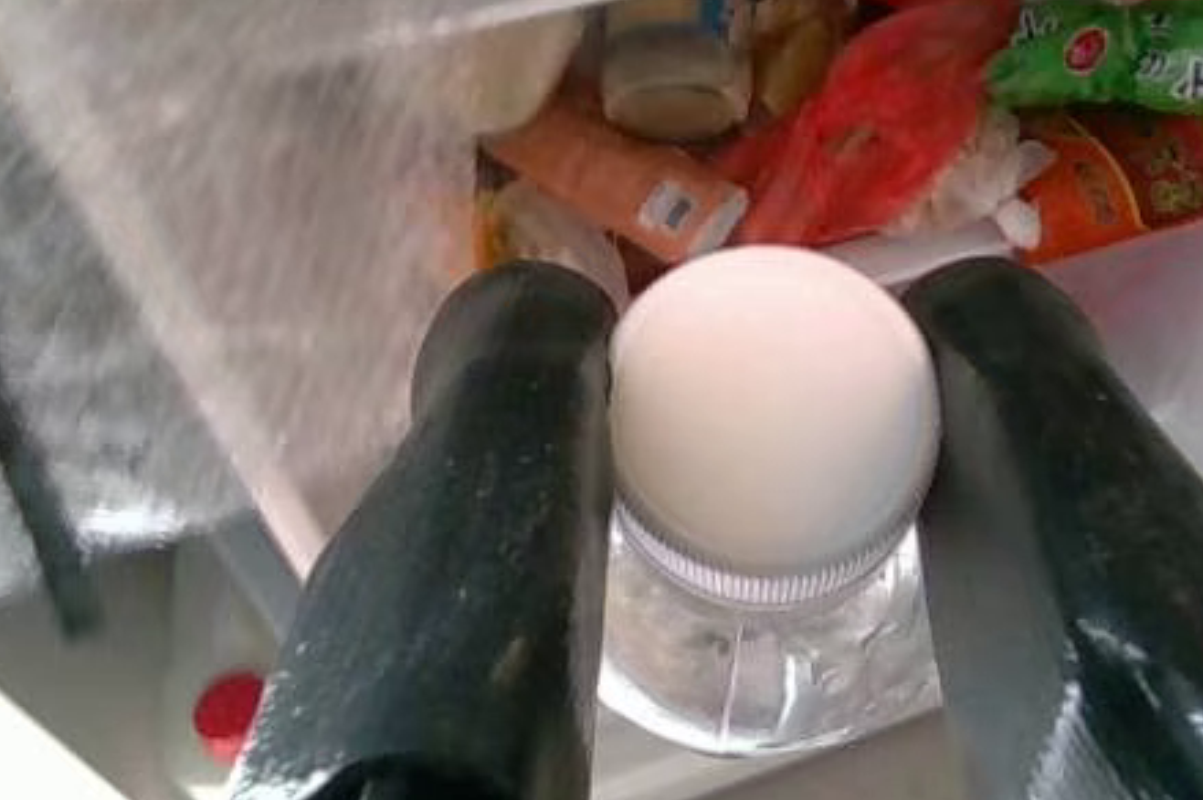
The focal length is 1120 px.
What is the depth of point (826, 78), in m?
0.546
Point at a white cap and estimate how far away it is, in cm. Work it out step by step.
Location: (774, 384)
Edge pixels: (774, 247), (774, 604)
Span in the image = 604 - 247 = 357 px
True span ~ 3.0 cm
Distance = focal length * true span / span in the image = 1120 * 3.0 / 357 = 9.4 cm
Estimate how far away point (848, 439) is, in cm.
8.6
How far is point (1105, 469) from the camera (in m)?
0.069
